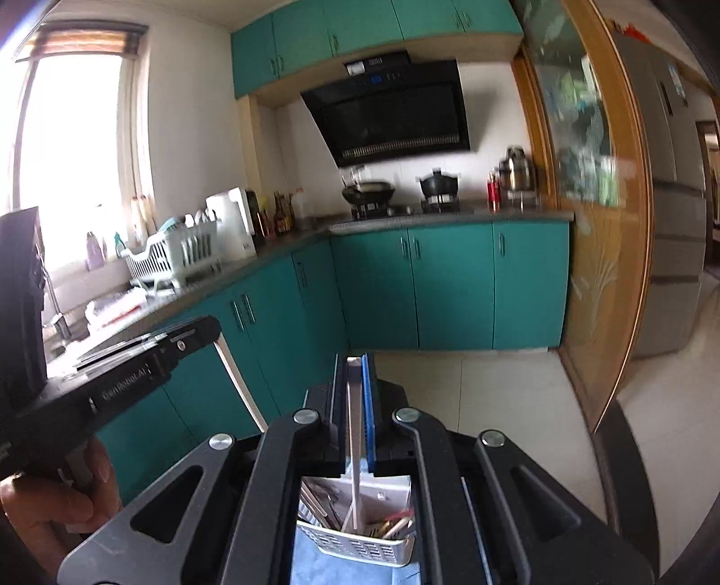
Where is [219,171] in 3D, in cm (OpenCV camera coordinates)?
(-78.3, -69.3, 134.1)

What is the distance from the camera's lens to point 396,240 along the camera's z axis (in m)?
1.342

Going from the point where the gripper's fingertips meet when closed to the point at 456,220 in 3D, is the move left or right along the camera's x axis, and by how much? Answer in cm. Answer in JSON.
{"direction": "right", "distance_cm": 46.5}

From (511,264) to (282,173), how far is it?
159.8 cm

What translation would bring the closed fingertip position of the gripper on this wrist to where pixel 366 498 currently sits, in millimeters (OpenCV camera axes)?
(12, 209, 134)

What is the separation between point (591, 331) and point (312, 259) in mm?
1333

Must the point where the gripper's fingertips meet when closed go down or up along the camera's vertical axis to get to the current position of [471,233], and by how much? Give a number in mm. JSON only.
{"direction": "up", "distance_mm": 314}

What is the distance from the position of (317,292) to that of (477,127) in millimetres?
1416

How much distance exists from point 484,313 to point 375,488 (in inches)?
49.50

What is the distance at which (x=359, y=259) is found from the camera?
1443 mm

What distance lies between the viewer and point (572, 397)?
0.932m

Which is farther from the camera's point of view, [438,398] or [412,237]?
[412,237]

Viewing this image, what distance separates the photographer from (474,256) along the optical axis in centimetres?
124.1

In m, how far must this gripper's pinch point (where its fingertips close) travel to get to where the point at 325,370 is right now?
1.293

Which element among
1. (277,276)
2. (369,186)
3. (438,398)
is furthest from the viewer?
(369,186)

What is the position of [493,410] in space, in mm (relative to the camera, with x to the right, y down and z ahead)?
(605, 520, 1031)

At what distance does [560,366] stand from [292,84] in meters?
2.304

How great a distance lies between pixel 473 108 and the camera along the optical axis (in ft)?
4.489

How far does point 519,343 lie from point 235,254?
1.455m

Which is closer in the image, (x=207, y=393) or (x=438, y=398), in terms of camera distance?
(x=207, y=393)

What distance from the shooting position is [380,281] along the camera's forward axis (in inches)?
57.04

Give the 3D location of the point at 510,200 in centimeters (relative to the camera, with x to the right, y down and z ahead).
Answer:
(95.1, -56.3, 145.5)

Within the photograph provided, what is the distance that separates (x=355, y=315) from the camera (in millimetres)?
1571

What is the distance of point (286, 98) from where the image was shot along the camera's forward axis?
5.219ft

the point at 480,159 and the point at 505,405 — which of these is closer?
the point at 505,405

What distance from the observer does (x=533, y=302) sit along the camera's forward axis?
1215 millimetres

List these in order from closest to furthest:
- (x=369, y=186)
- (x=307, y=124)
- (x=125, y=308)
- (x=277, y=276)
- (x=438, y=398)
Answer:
(x=125, y=308) < (x=277, y=276) < (x=438, y=398) < (x=369, y=186) < (x=307, y=124)
